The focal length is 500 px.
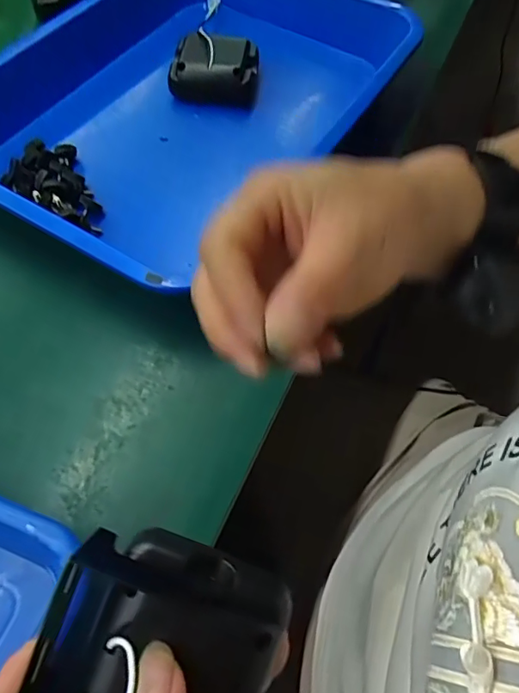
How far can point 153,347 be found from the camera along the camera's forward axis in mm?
320

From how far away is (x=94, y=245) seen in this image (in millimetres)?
302

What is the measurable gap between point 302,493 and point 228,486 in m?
0.24

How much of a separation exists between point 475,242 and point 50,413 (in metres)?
0.25

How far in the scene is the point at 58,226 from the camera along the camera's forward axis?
310 millimetres

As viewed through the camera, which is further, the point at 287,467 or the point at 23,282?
the point at 287,467

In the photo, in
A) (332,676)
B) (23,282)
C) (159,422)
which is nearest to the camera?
(159,422)

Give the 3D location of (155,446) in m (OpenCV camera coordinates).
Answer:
(-0.059, 0.057, 0.289)

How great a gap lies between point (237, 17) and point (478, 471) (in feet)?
1.61

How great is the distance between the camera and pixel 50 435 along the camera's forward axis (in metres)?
0.29

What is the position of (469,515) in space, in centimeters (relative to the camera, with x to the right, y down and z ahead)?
(9.5, 7.6, 22.7)

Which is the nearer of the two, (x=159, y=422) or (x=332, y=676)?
(x=159, y=422)

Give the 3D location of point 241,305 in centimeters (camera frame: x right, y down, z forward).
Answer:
(-0.7, -1.5, 18.9)

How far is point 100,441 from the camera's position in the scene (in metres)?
0.29

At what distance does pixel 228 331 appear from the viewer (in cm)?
19.5

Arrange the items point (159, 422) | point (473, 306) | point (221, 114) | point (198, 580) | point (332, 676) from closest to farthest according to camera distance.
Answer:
point (198, 580) → point (473, 306) → point (159, 422) → point (332, 676) → point (221, 114)

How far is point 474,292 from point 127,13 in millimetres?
468

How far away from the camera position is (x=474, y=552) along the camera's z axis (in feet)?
0.68

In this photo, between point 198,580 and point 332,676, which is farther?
point 332,676

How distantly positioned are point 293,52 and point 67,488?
18.29 inches

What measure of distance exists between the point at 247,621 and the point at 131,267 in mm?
198

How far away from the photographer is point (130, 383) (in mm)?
309

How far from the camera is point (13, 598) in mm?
245
